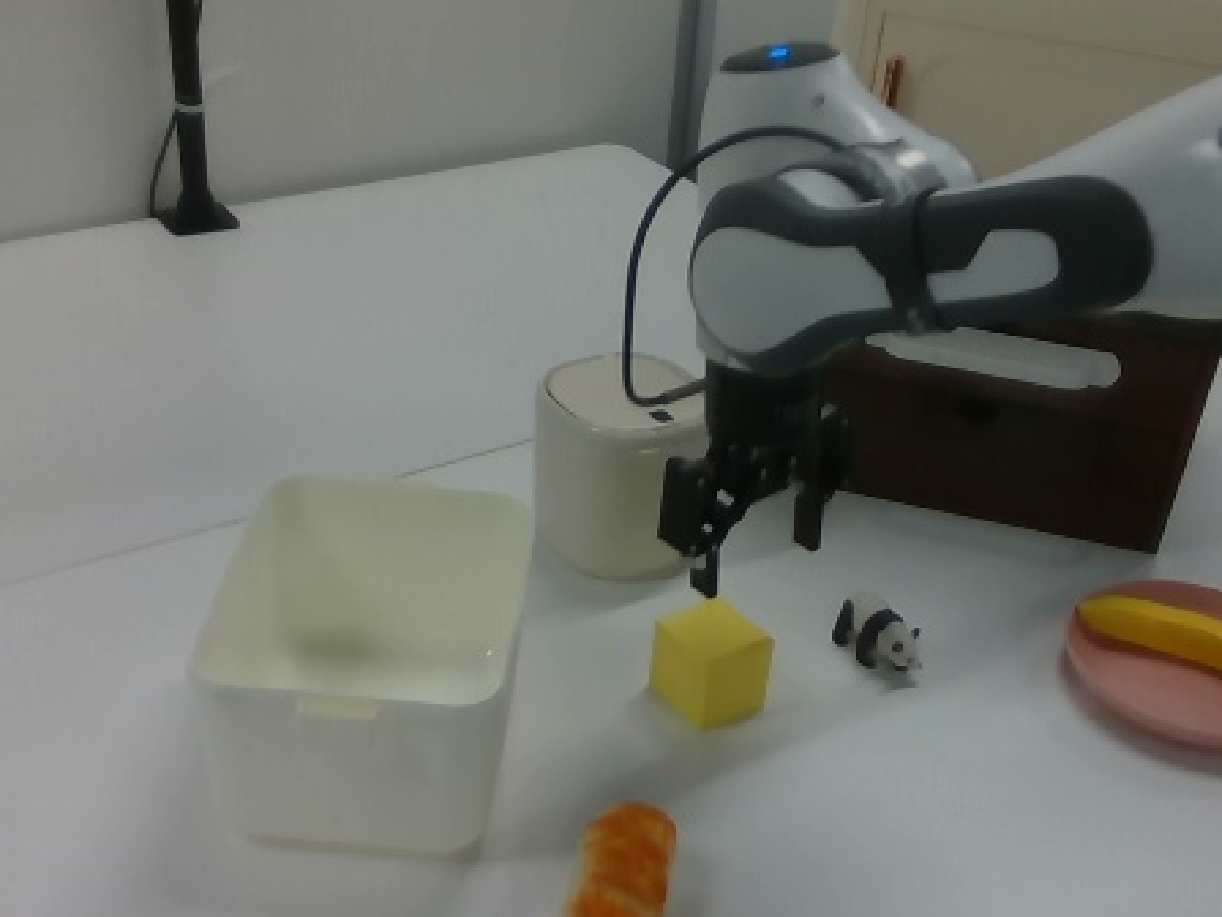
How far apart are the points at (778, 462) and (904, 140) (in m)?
0.247
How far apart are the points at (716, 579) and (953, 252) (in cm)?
37.2
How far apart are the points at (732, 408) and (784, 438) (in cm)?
3.8
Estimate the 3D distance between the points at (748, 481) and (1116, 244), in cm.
37.6
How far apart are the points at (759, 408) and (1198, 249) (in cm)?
34.7
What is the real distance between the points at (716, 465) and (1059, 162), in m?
0.357
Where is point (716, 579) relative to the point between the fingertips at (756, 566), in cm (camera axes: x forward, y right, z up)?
-3.8, -2.9, -0.9
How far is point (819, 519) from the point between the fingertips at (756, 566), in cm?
5.3
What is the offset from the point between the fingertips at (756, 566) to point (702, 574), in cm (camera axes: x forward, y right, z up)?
-4.3, -3.8, -0.5
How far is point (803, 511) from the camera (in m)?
1.135
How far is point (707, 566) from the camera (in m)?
1.083
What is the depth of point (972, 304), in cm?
77.2
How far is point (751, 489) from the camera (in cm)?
106.0
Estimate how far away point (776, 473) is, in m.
1.077
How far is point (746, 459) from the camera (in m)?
1.053
